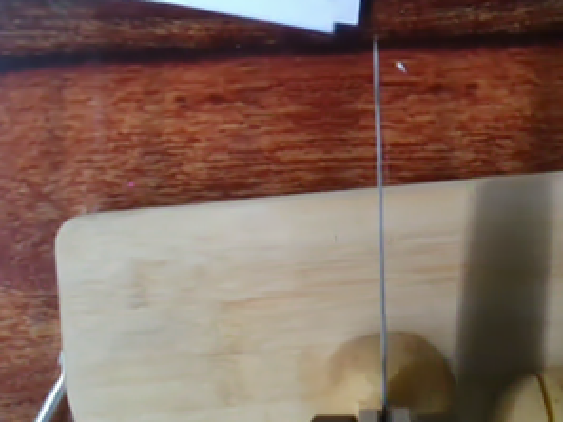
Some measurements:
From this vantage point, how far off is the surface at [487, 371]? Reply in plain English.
The surface at [487, 371] sits about 32.0cm away.
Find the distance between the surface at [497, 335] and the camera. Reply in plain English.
That's 32.0cm.
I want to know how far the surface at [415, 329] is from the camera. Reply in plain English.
32.5cm, roughly.
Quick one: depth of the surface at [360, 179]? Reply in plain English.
It's roughly 34.6cm from the lens.
